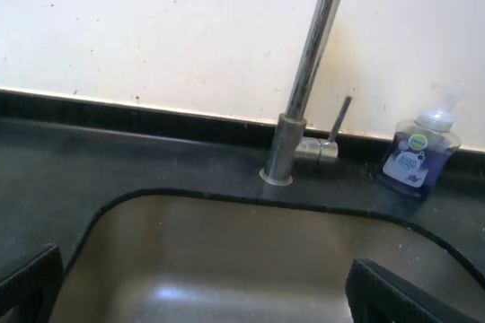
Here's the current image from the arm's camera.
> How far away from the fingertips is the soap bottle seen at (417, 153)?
Around 43.0 cm.
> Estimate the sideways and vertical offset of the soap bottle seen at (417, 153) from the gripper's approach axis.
29.0 cm right / 10.3 cm down.
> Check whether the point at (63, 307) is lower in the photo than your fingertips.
Yes.
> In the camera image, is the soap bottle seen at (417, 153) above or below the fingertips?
Above.
